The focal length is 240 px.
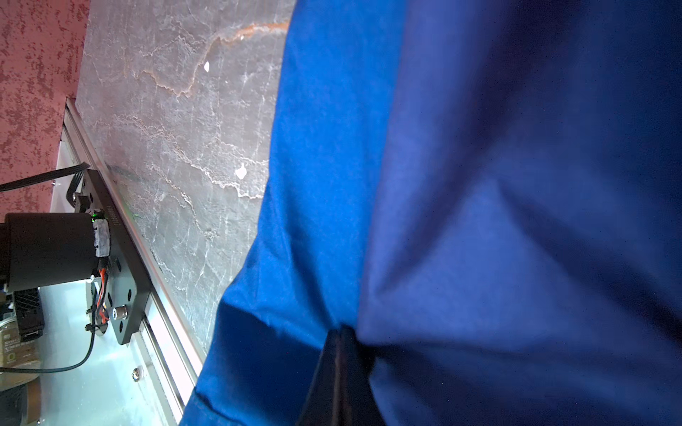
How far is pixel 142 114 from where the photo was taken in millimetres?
220

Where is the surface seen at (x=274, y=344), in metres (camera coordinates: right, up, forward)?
(-0.029, -0.059, 0.110)

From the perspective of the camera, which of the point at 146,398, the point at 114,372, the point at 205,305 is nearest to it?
the point at 205,305

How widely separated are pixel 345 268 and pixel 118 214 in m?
0.271

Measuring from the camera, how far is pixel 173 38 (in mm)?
190

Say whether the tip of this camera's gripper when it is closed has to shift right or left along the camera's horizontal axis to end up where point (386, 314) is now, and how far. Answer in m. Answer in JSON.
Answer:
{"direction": "right", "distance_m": 0.019}

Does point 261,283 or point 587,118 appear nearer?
point 587,118

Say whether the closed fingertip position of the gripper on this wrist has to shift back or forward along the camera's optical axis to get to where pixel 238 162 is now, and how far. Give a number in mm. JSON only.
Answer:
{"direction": "forward", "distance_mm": 47}

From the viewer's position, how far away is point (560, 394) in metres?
0.067

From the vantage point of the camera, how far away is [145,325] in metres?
0.211

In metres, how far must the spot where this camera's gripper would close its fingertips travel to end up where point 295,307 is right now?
0.021

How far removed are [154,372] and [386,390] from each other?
215 mm

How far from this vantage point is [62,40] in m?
0.363

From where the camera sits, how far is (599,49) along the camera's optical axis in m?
0.060

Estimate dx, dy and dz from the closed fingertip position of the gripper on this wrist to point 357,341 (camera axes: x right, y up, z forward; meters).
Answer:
(0.009, 0.003, -0.004)

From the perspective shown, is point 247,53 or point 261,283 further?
point 247,53

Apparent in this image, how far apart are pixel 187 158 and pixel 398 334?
176mm

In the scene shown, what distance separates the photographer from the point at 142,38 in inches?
8.79

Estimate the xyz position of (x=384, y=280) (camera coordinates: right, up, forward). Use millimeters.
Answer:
(17, -24, 86)

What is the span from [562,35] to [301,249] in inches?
4.09

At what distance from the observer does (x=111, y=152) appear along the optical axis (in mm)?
267

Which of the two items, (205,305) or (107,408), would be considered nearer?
(205,305)

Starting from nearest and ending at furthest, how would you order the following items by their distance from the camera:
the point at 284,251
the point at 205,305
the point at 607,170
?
the point at 607,170 → the point at 284,251 → the point at 205,305

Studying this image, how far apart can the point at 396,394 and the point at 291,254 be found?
0.206ft

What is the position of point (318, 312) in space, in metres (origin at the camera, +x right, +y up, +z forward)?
(-0.008, -0.041, 0.100)

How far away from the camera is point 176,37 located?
18.7cm

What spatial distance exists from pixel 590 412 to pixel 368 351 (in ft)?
0.203
